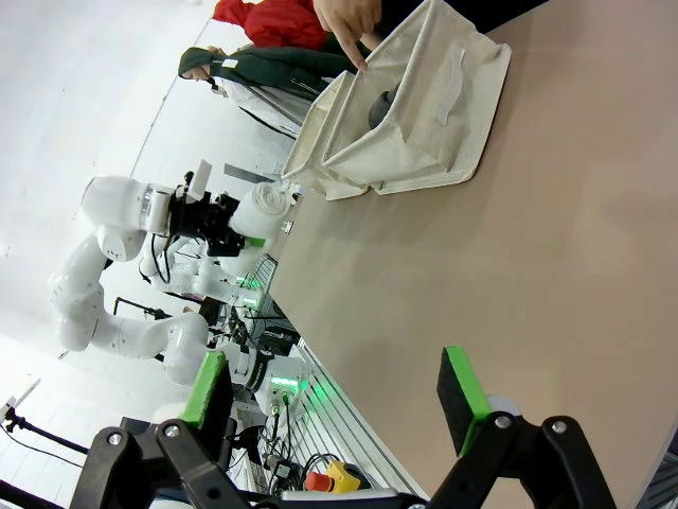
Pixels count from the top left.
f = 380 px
* **the spot at pixel <631, 80> depth value (millimetres):** 241
* **the spot at pixel <50, 209> range from camera (millimetres):** 3661
* **the spot at pixel <631, 80> distance from the spot at pixel <82, 144> (millimetres):** 5047
* **the spot at pixel <86, 486> z-depth (millimetres):** 68
* **z offset the spot at pixel <30, 144> from the spot at pixel <627, 59> (millimetres):** 3225
* **farther from lens, the spot at pixel <300, 370> or the spot at pixel <82, 144>:** spot at pixel <82, 144>
* **3D dist the spot at pixel <627, 59> to the spot at pixel <50, 209> (millimetres):** 5102
